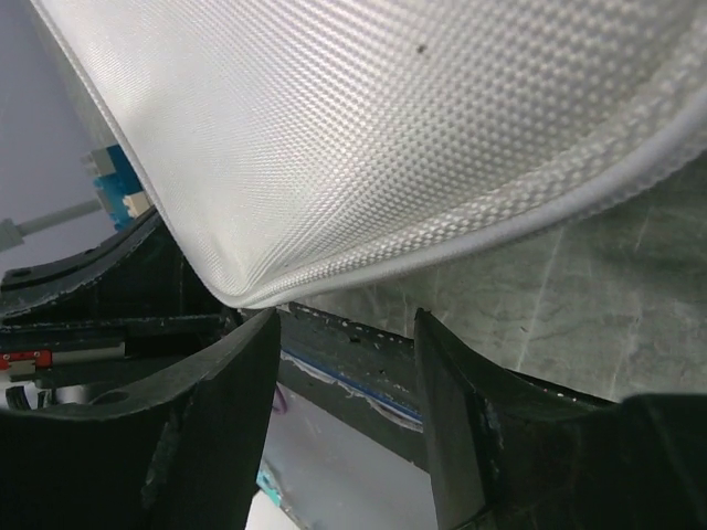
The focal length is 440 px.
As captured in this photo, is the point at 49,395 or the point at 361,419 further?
the point at 361,419

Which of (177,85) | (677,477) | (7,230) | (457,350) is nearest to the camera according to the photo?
(677,477)

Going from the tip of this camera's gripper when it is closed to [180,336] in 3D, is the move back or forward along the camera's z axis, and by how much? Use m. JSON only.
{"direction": "forward", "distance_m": 0.077}

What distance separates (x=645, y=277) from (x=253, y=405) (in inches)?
5.03

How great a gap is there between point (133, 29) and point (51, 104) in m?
0.699

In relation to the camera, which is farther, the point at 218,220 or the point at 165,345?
the point at 165,345

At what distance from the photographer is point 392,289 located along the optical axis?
24.9 centimetres

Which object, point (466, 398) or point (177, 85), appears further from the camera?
point (177, 85)

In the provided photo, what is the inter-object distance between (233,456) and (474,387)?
55 millimetres

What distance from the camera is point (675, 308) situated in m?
0.138

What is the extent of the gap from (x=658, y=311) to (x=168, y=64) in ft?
0.564

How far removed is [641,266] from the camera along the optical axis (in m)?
0.139

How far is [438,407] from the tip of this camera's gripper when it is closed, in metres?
0.056

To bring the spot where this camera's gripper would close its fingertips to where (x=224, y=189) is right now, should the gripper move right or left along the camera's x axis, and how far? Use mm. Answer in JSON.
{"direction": "left", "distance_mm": 37}

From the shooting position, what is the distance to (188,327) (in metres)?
0.226

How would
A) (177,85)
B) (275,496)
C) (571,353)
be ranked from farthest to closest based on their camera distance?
(275,496) → (571,353) → (177,85)

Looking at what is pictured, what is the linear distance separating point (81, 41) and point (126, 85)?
0.105 ft

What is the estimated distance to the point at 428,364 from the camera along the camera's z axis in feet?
0.369

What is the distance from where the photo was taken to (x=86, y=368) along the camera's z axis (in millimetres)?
197

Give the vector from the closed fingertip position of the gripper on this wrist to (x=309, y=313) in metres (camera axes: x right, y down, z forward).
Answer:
(-0.037, 0.022, 0.200)

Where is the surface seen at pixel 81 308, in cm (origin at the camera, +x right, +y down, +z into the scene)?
(-13.2, 2.1, 20.1)

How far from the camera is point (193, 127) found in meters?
0.129

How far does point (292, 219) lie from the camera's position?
0.373 feet

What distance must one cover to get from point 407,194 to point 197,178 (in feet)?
0.280

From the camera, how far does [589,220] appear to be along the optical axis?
14.6 cm

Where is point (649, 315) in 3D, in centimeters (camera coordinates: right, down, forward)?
(9.6, 1.8, 14.5)

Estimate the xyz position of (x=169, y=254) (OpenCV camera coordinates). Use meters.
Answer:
(-0.099, -0.004, 0.222)
